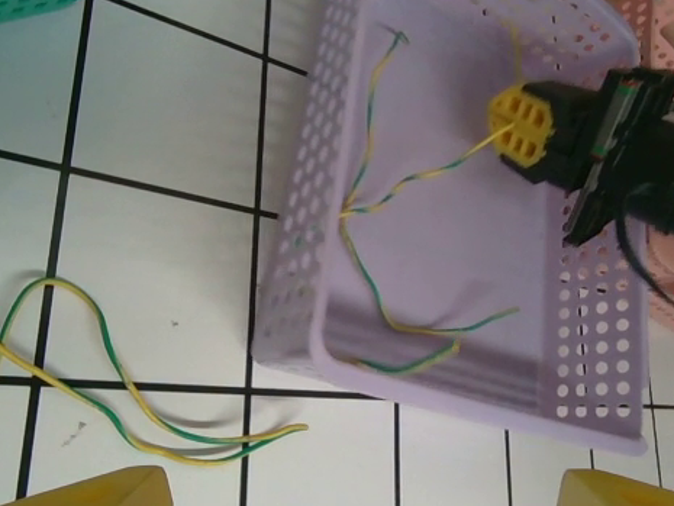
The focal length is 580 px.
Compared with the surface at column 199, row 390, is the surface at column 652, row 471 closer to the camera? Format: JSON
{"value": false}
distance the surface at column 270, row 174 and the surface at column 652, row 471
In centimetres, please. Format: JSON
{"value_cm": 42.3}
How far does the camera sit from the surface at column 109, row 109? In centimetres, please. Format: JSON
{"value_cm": 29.6}
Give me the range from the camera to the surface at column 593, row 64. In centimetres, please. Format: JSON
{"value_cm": 48.5}
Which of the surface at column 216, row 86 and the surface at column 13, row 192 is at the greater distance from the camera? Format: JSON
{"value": "surface at column 216, row 86"}
